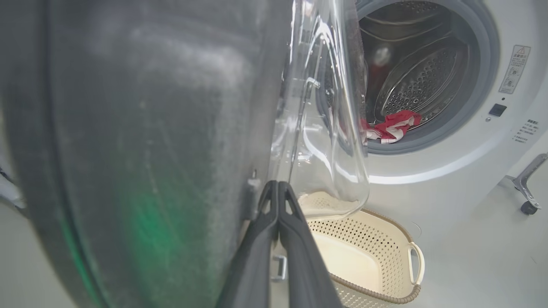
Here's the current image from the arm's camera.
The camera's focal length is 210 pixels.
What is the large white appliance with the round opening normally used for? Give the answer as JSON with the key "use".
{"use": "washing clothes"}
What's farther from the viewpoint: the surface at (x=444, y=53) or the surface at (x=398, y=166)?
the surface at (x=398, y=166)
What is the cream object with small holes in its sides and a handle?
It is a plastic basket.
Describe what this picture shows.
A dark gripper is in front of an open front-loading washing machine with red and white cloth in its drum and a cream basket on the floor below.
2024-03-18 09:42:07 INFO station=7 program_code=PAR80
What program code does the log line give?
PAR80
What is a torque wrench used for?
It is used to tighten a bolt or nut to a set torque.
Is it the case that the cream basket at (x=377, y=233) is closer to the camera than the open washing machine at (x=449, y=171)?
no
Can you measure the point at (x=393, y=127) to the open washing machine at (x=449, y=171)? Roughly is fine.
approximately 14 centimetres
